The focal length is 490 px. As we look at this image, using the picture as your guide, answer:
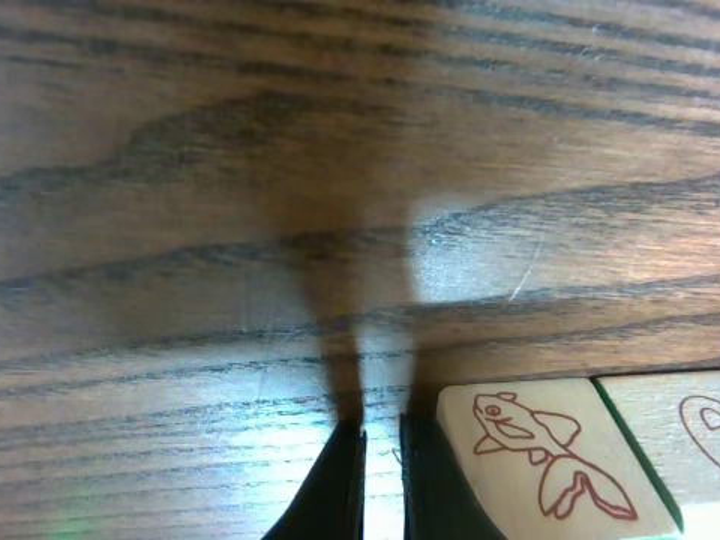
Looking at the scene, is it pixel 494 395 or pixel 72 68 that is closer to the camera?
pixel 72 68

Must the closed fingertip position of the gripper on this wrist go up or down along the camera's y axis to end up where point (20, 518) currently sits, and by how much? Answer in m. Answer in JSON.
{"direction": "down", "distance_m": 0.019}

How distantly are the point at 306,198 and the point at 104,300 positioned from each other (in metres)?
0.036

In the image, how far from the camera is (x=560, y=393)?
0.089 m

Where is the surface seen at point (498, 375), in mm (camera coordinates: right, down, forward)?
(26, 19, 88)

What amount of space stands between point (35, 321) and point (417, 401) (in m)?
0.065

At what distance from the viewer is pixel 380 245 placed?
0.236ft

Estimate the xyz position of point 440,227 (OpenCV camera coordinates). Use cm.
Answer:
(1.2, -0.6, 7.1)

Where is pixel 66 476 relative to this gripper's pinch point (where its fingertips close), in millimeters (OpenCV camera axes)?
(-61, 7, 3)

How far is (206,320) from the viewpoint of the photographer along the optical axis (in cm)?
7.8

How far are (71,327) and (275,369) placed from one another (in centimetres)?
3.3

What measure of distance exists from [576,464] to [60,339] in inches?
3.43

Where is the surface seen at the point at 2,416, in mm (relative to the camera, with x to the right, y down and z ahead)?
(-63, 26, 88)

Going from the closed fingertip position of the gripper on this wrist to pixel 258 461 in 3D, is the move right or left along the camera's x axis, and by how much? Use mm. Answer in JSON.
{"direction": "left", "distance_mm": 23}

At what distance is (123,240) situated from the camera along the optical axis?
2.74 inches

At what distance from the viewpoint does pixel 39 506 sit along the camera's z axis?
0.103m

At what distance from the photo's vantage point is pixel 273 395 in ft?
0.290

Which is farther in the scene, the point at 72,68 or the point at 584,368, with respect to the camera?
the point at 584,368

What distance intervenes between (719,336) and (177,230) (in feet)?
0.310

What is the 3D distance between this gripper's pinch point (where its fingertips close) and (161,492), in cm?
4.7

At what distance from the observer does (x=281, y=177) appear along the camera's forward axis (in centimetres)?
6.6

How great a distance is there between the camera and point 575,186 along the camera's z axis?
0.224 feet

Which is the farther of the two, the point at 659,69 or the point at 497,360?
the point at 497,360

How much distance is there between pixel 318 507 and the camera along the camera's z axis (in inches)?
2.50

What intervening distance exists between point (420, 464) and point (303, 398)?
25mm
